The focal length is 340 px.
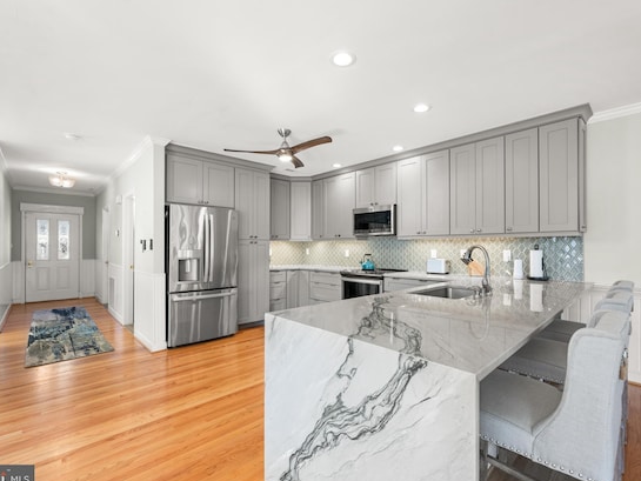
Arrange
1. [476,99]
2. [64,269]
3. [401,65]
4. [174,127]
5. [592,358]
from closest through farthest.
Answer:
1. [592,358]
2. [401,65]
3. [476,99]
4. [174,127]
5. [64,269]

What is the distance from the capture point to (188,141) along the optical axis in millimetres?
3991

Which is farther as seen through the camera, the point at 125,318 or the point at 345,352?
the point at 125,318

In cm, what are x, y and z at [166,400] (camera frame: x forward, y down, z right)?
(275, 129, -124)

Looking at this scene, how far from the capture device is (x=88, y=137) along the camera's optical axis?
12.9 feet

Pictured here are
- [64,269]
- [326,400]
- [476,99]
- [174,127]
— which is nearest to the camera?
[326,400]

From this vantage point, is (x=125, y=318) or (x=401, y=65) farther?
(x=125, y=318)

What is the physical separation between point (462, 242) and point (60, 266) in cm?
842

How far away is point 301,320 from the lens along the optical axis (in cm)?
154

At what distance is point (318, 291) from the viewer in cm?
533

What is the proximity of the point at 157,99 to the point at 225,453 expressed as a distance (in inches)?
108

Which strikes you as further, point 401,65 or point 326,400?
point 401,65

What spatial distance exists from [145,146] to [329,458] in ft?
13.3

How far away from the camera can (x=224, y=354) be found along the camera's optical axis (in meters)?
3.85

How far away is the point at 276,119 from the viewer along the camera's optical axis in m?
3.29

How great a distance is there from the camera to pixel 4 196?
5443 mm

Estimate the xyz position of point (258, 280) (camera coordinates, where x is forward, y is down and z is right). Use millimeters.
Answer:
(5066, 601, -927)

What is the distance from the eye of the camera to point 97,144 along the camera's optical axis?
4222 millimetres

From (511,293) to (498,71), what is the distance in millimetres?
1590

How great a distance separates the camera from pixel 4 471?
76.0 inches

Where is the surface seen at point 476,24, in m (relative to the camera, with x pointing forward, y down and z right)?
(1.87, -1.22, 0.88)

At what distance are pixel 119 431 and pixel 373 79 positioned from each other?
3.05 meters

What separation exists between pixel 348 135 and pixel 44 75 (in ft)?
8.76
